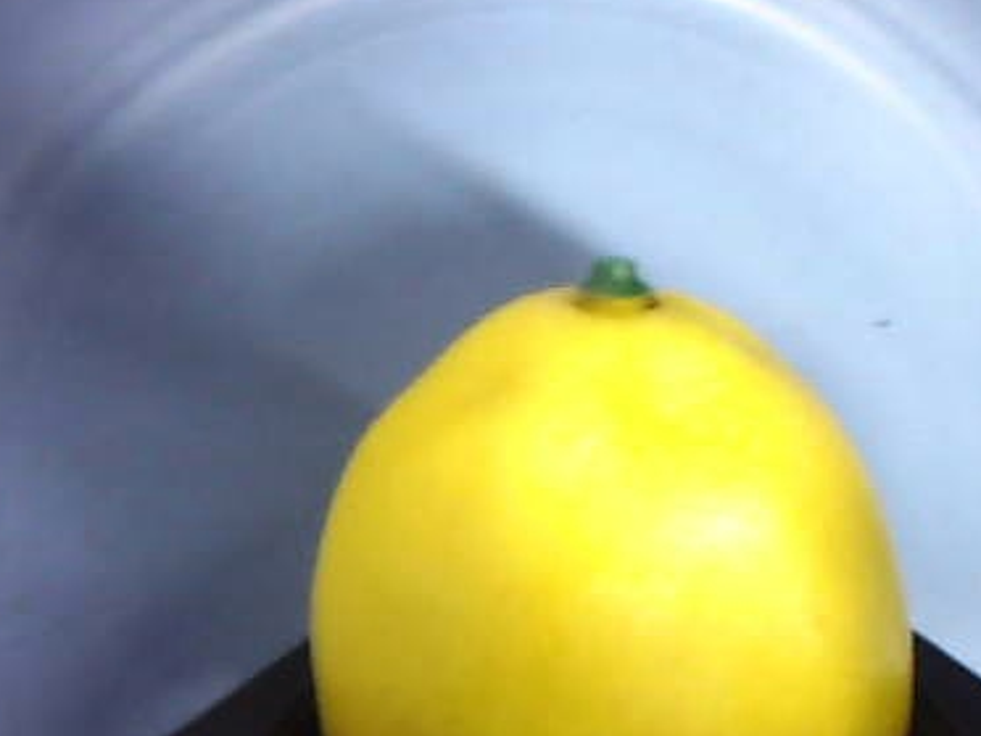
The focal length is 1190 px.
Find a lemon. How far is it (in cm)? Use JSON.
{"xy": [610, 655], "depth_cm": 9.1}
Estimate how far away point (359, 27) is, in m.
0.18
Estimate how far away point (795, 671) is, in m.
0.09
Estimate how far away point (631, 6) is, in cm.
18.6
